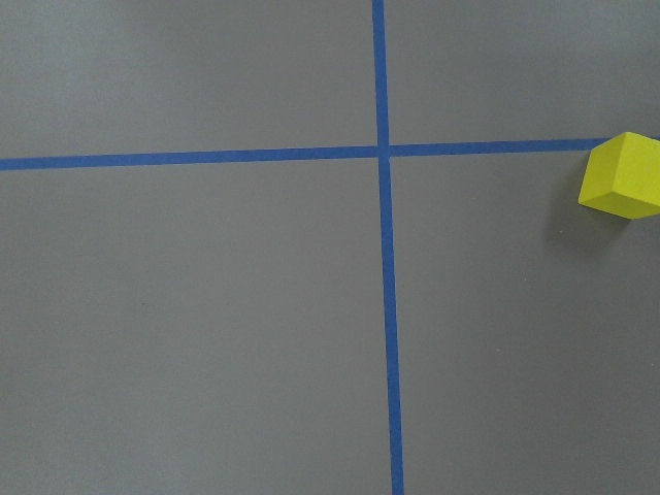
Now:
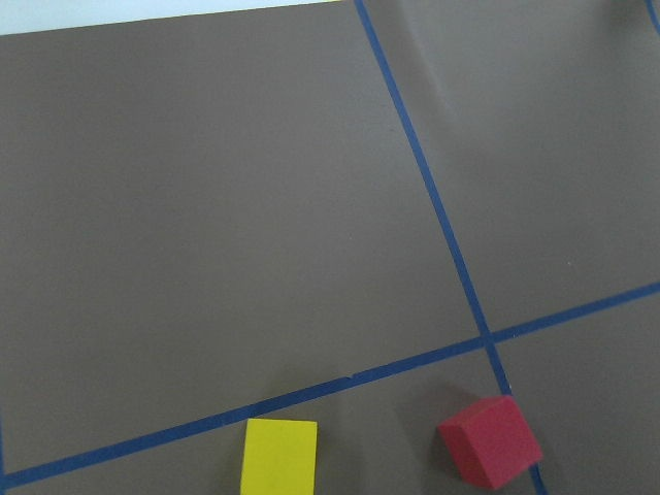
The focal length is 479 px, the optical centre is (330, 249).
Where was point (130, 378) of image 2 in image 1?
[492, 90]
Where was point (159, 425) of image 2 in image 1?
[512, 135]
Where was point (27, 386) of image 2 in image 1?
[407, 77]
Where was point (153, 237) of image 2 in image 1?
out of view
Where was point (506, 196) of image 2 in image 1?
out of view
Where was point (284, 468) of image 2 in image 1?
[648, 180]
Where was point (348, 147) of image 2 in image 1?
out of view
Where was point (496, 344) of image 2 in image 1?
out of view
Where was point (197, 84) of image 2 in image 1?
out of view
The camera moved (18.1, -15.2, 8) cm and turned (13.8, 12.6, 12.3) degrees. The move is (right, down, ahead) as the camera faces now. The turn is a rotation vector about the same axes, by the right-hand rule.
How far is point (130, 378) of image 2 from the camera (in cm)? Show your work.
Match in image 1: (492, 90)
Lens distortion: small
Corrected for the turn = (492, 90) rotated by (-13.8, -12.6, -12.3) degrees = (354, 197)
Shift in x = 354 - 130 = 224 px
Pixels from centre = 354 - 330 = 24 px
Depth = (focal length * move right - pixels from centre * move ahead) / shift = (479 * 18.1 - 24 * 8) / 224 = (8669.9 - 192) / 224 = 8477.9 / 224 = 37.8 cm
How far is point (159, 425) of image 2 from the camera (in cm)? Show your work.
Match in image 1: (512, 135)
Lens distortion: small
Corrected for the turn = (512, 135) rotated by (-13.8, -12.6, -12.3) degrees = (382, 233)
Shift in x = 382 - 159 = 223 px
Pixels from centre = 382 - 330 = 52 px
Depth = (focal length * move right - pixels from centre * move ahead) / shift = (479 * 18.1 - 52 * 8) / 223 = (8669.9 - 416) / 223 = 8253.9 / 223 = 37.0 cm
